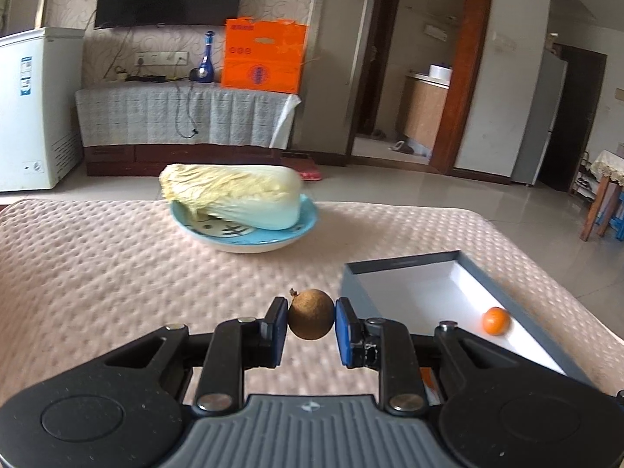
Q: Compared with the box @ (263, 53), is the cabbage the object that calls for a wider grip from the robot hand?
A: no
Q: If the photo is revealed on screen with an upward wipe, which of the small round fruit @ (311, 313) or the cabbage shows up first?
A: the small round fruit
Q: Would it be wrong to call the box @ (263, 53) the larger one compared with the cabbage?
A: no
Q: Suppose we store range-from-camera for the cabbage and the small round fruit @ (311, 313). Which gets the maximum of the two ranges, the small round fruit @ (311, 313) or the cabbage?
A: the cabbage
